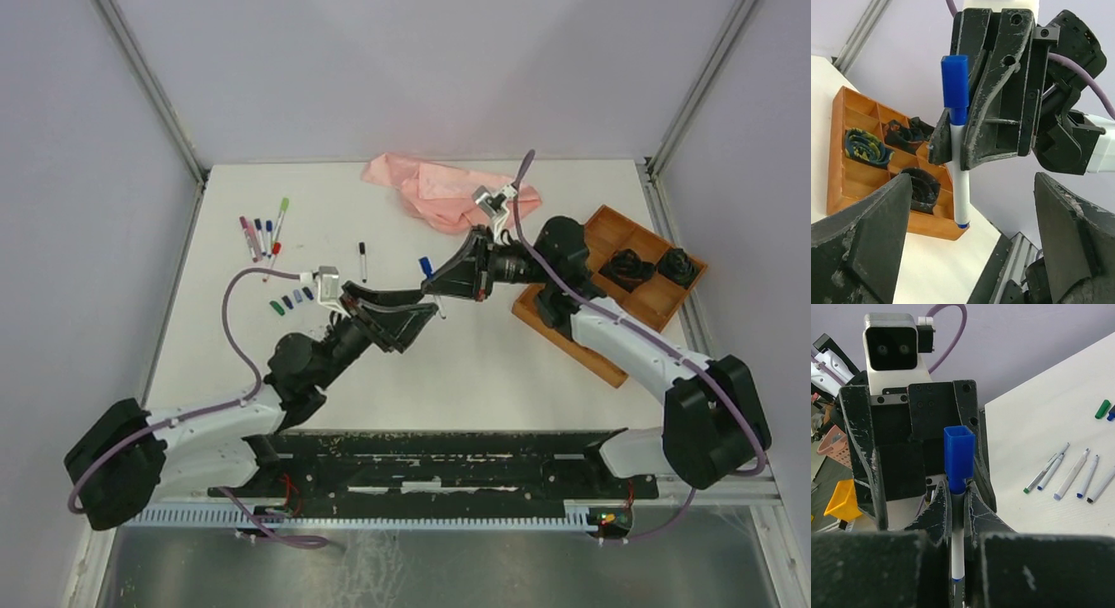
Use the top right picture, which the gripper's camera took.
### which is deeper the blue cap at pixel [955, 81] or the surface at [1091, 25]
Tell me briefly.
The surface at [1091, 25] lies farther out.

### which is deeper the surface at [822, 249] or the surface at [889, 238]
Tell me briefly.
The surface at [889, 238] lies farther out.

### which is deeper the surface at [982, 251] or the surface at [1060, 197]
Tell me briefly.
The surface at [982, 251] lies farther out.

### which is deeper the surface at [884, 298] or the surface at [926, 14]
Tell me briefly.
The surface at [926, 14] lies farther out.

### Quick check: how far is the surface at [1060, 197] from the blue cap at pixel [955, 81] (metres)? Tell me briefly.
They're about 0.067m apart.

